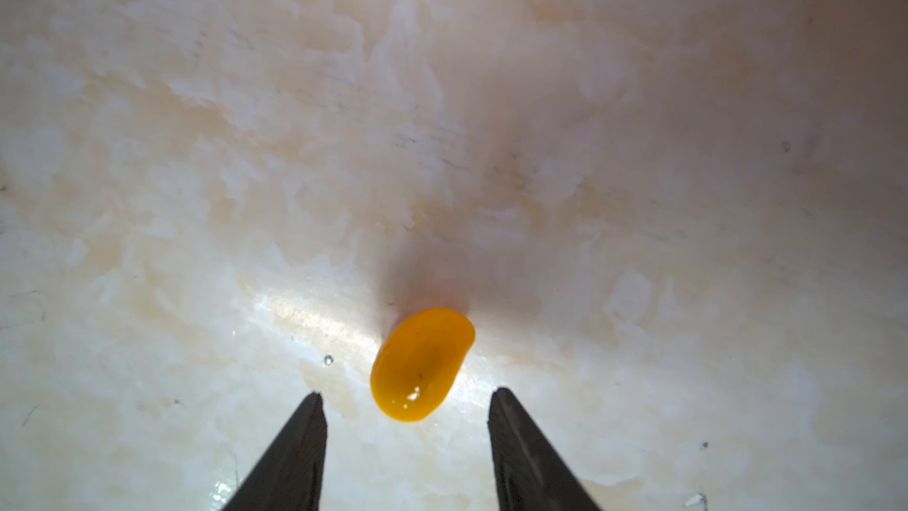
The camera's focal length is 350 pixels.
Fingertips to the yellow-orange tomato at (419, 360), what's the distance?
18 millimeters

